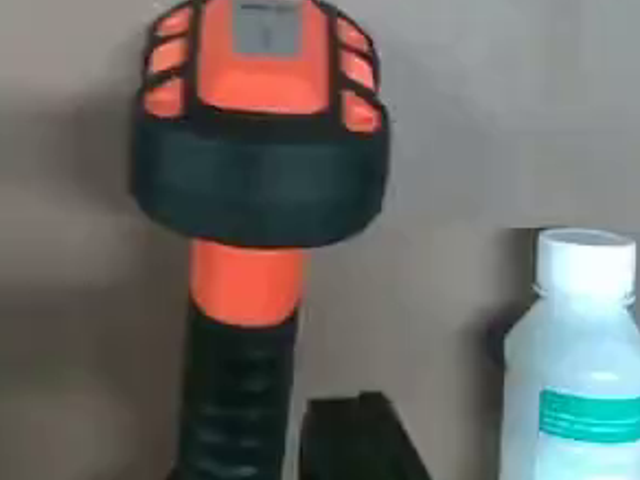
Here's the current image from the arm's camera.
Say which is more distant from the camera: the spot at (101, 395) or the spot at (229, 428). Answer in JSON. Answer: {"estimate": "spot at (101, 395)"}
How far does the camera sit from the spot at (474, 371), in centimeters? Answer in JSON. Answer: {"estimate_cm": 32.3}
depth of the spot at (599, 413)
Measure in centimeters. Answer in JSON. Answer: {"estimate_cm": 28.3}
